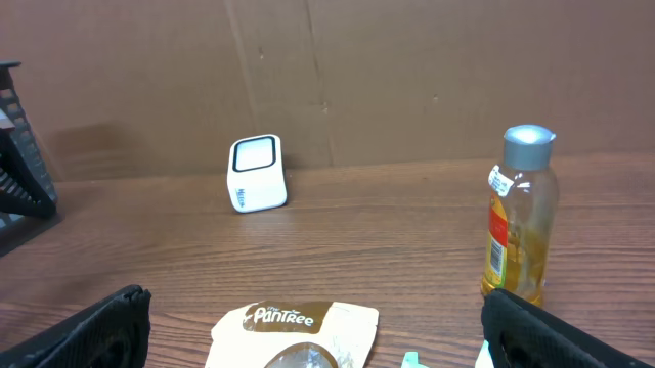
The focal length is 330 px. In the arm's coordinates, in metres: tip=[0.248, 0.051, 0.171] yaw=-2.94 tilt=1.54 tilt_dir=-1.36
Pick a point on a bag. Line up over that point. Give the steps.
Bag: at (297, 329)
Where the gripper would land: below the image
Offset right in the image ≈ -0.047 m
Offset up in the image ≈ 0.117 m
Image right, in the arm's axes = (cos(yaw), sin(yaw)) = (cos(-2.94), sin(-2.94)) = (-0.980, -0.200)
Image up, in the arm's axes = (-sin(yaw), cos(yaw)) = (0.200, -0.980)
Move = offset right × image right + offset up × image up = -0.047 × (-0.980, -0.200) + 0.117 × (0.200, -0.980) = (0.069, -0.105) m
New position = tip + move = (0.248, 0.051) + (0.069, -0.105) = (0.317, -0.054) m
Distance to move = √(0.069² + (-0.105)²) = 0.126 m
Lined up before moving (within 0.02 m)? 0.126 ≥ 0.02, so no
